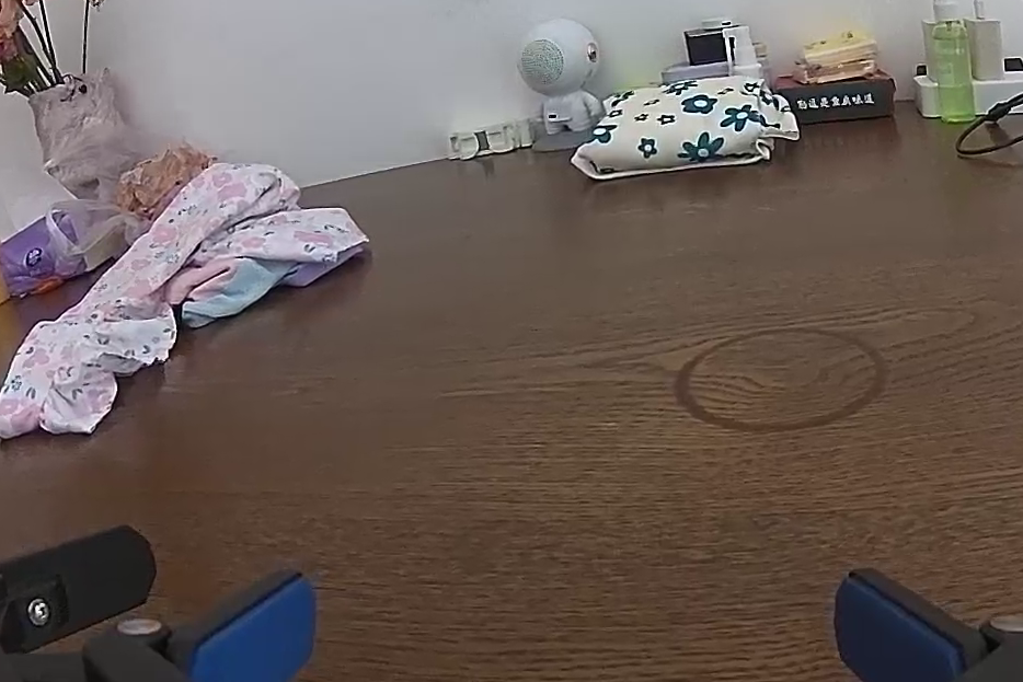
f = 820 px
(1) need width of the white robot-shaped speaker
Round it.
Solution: Close to 3 inches.
